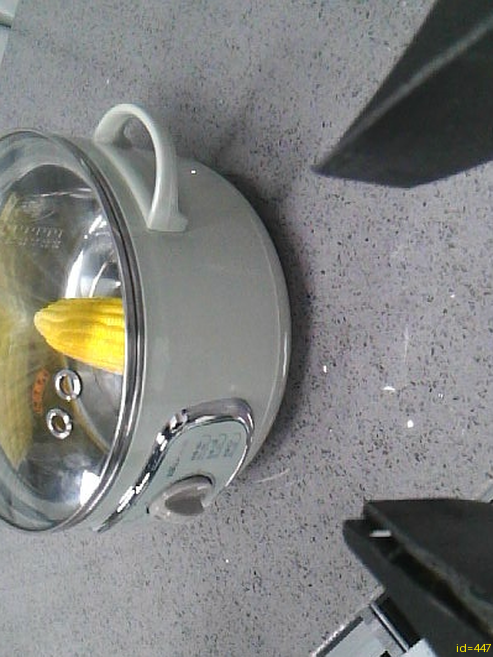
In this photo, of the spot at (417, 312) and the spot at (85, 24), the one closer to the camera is the spot at (417, 312).
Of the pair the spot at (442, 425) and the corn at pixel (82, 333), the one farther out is the corn at pixel (82, 333).
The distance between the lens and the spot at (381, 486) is 14 in.
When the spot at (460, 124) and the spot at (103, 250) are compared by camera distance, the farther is the spot at (103, 250).
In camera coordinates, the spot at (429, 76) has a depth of 3 in.
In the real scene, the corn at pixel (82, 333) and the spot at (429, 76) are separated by 14 in, point to point.
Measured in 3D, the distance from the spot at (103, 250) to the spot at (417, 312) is 9 in.
